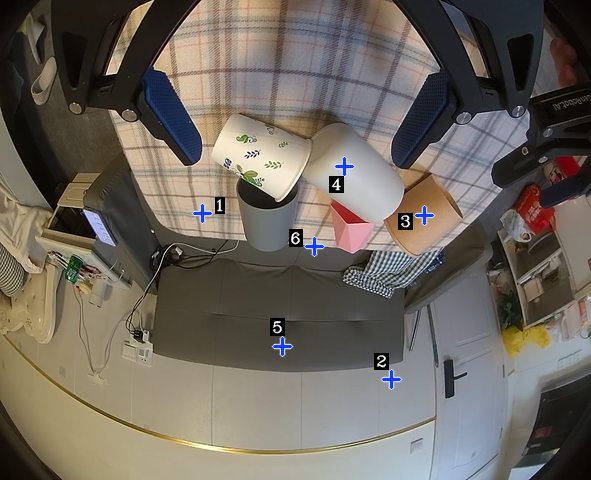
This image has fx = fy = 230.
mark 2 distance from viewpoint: 91 cm.
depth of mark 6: 83 cm.
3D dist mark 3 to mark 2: 108 cm.
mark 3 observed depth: 25 cm.
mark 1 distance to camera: 35 cm.
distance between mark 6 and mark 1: 54 cm.
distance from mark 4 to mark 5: 84 cm.
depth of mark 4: 19 cm.
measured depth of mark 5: 84 cm.
